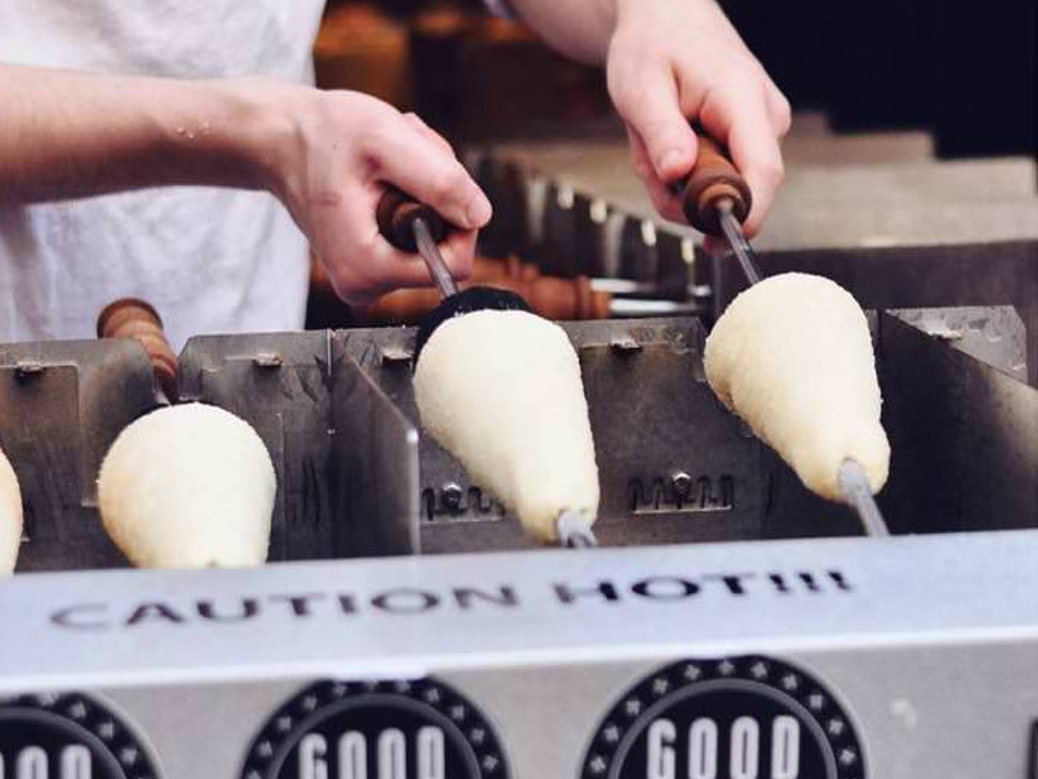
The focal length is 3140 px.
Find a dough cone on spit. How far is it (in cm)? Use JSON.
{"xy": [510, 405], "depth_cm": 168.6}
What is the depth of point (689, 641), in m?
1.48
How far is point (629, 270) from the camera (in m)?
2.90
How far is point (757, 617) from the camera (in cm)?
150.1
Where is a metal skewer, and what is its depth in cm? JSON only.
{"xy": [724, 220], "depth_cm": 201.0}
